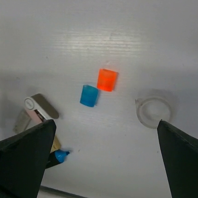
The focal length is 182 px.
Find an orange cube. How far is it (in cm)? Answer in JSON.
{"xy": [107, 80], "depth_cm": 28.0}
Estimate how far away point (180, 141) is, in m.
0.099
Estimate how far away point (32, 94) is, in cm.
33.7
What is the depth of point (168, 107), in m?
0.273
